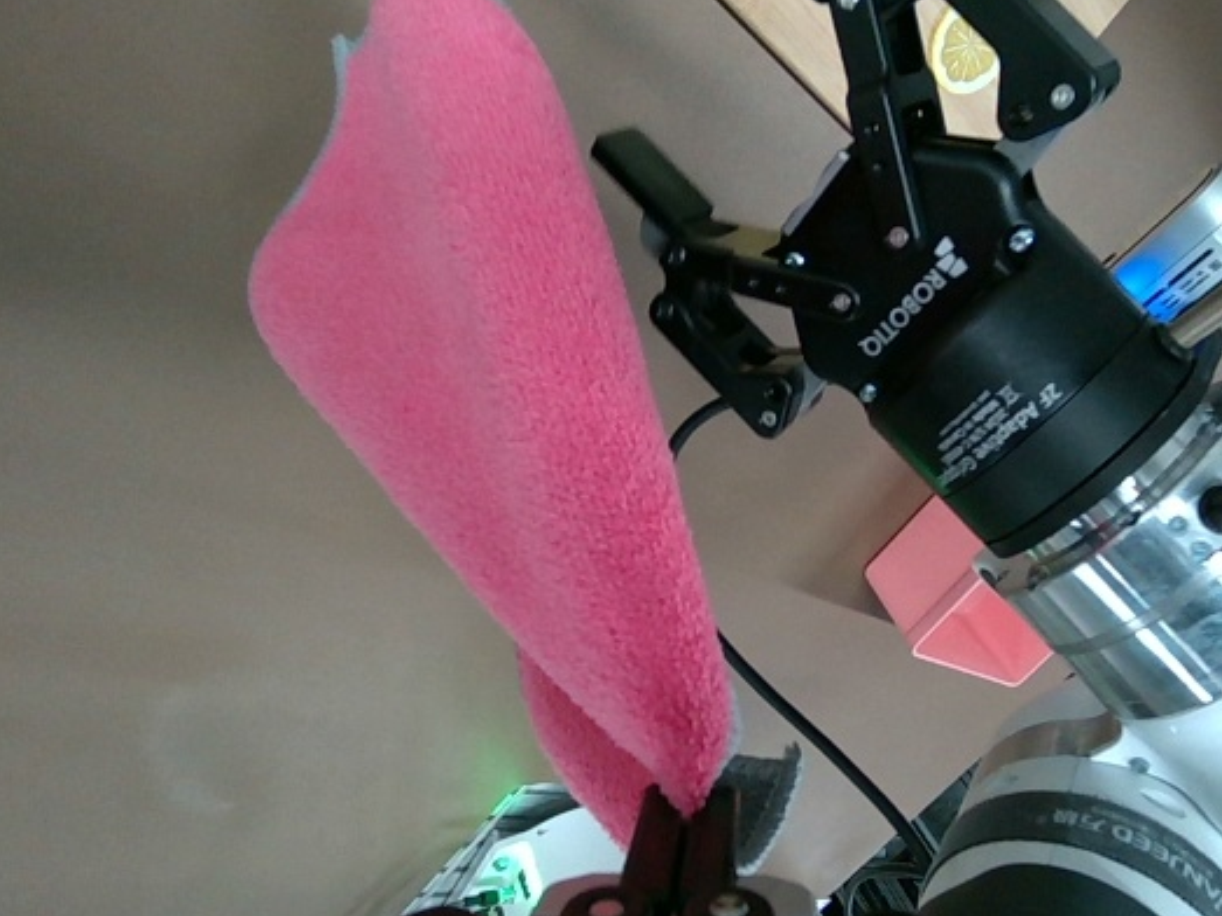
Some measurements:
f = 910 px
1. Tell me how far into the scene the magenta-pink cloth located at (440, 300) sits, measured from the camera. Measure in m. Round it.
0.16m
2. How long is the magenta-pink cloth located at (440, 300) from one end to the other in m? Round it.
0.16m
